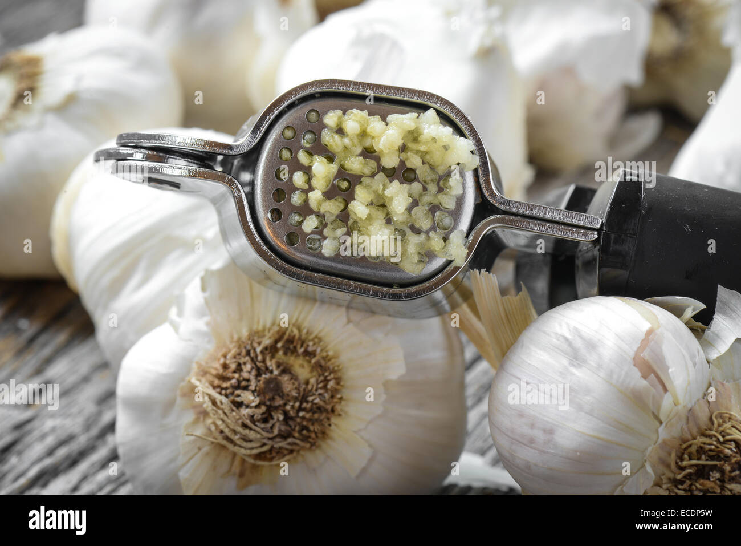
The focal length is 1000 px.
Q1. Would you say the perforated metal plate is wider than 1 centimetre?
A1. yes

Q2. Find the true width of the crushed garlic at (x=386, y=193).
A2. My estimate is 2.4 centimetres.

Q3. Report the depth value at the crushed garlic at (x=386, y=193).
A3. 14.3 centimetres from the camera.

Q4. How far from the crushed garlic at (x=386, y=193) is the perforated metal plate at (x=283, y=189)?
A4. Around 1.6 centimetres.

